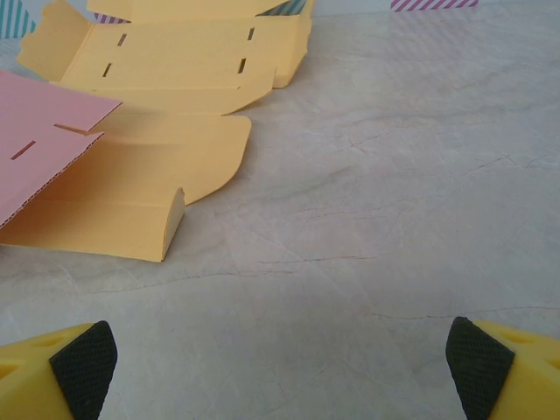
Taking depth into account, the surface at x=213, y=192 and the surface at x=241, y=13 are 0.229 m apart.
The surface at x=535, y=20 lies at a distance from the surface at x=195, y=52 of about 0.326 m.
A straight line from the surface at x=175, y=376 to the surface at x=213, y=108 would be 0.209 m long.
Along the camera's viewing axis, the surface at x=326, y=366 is 0.154 m out.
